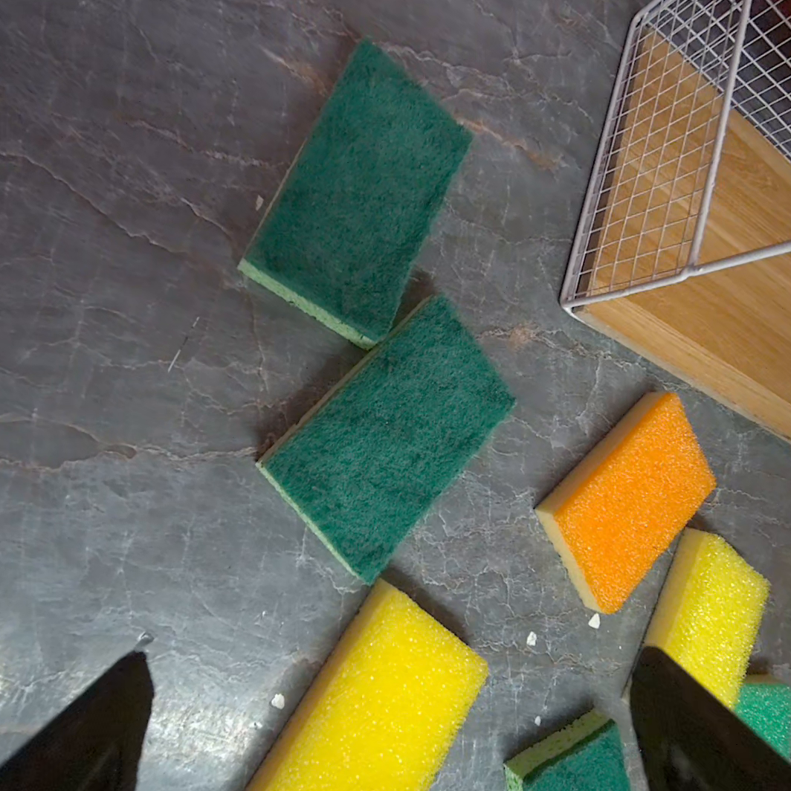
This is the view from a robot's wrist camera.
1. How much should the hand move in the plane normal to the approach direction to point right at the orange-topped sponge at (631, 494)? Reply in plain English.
Move 14.4 centimetres to the right and 9.3 centimetres down.
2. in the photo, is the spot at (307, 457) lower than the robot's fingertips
No.
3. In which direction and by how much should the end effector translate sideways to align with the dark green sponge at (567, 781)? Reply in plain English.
My estimate is 9.7 centimetres to the right.
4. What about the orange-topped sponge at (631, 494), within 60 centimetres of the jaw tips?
yes
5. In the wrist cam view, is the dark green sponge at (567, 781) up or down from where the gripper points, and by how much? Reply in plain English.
Offset is 20.7 centimetres down.
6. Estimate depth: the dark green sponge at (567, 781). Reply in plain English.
26.9 centimetres from the camera.
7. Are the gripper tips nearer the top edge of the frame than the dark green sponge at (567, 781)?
Yes.
